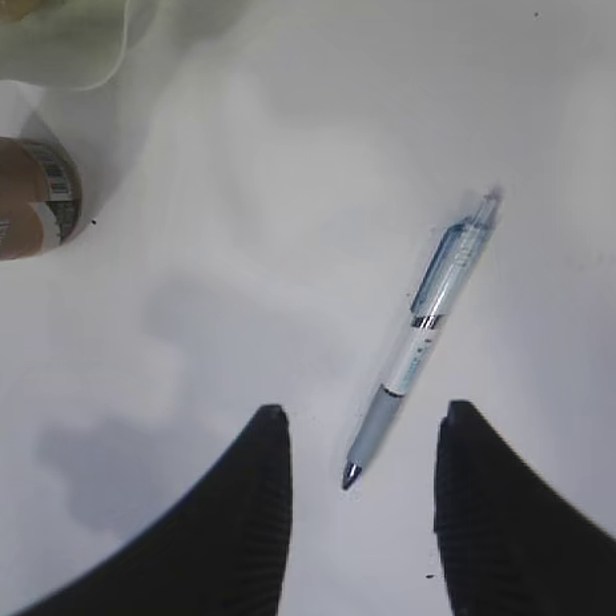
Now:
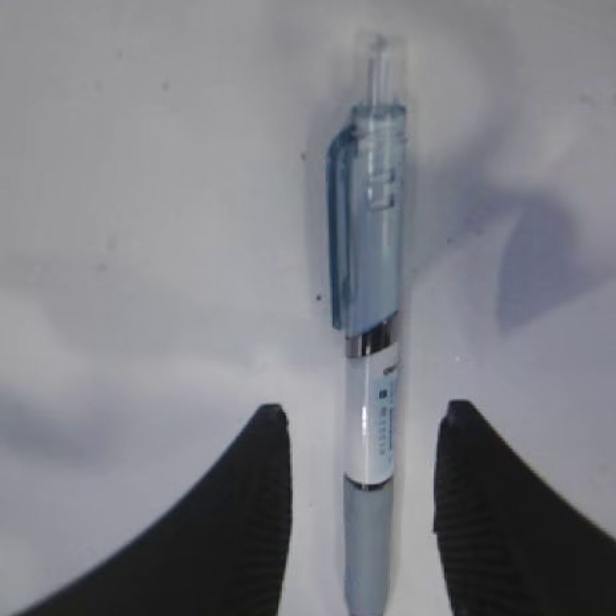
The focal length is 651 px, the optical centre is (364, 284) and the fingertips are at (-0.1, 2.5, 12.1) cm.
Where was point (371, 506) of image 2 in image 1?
[388, 403]
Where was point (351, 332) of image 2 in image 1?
[417, 315]
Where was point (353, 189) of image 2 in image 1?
[449, 251]
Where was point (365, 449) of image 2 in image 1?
[397, 373]
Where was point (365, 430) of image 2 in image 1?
[401, 363]
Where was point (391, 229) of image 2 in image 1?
[459, 276]
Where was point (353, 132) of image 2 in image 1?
[461, 227]
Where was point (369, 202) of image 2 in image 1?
[454, 260]
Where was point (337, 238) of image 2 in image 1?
[431, 270]
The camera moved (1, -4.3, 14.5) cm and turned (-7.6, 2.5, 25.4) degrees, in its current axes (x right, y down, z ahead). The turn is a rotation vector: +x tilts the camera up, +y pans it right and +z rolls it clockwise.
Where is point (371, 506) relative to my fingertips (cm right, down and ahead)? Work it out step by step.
Same point in image 1: (388, 403)
Lens distortion: small
Corrected for the turn = (388, 403) rotated by (7.6, -2.5, -25.4) degrees = (390, 303)
Disparity in y = 303 - 506 = -203 px
Pixels from centre = 303 - 284 = 19 px
Depth = (focal length * move down - pixels from centre * move ahead) / disparity = (651 * (-4.3) - 19 * 14.5) / (-203) = (-2799.3 - 275.5) / (-203) = -3074.8 / (-203) = 15.1 cm
Right of the camera = (x - centre x) * depth / focal length = (371 - 364) * 15.1 / 651 = 0.2 cm
Down from the camera = (y - centre y) * depth / focal length = (506 - 284) * 15.1 / 651 = 5.1 cm
From the fingertips = (right, down, depth) - fingertips = (0.2, 5.1, 15.1) - (-0.1, 2.5, 12.1) = (0.3, 2.6, 3.0) cm
Between the fingers? no
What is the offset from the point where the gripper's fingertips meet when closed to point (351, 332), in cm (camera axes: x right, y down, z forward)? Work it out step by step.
Same point in image 1: (417, 315)
Lens distortion: small
Corrected for the turn = (417, 315) rotated by (7.6, -2.5, -25.4) degrees = (379, 212)
Disparity in y = 212 - 332 = -120 px
Pixels from centre = 212 - 284 = -72 px
Depth = (focal length * move down - pixels from centre * move ahead) / disparity = (651 * (-4.3) - (-72) * 14.5) / (-120) = (-2799.3 - (-1044)) / (-120) = -1755.3 / (-120) = 14.6 cm
Right of the camera = (x - centre x) * depth / focal length = (351 - 364) * 14.6 / 651 = -0.3 cm
Down from the camera = (y - centre y) * depth / focal length = (332 - 284) * 14.6 / 651 = 1.1 cm
From the fingertips = (right, down, depth) - fingertips = (-0.3, 1.1, 14.6) - (-0.1, 2.5, 12.1) = (-0.2, -1.4, 2.5) cm
Between the fingers? no
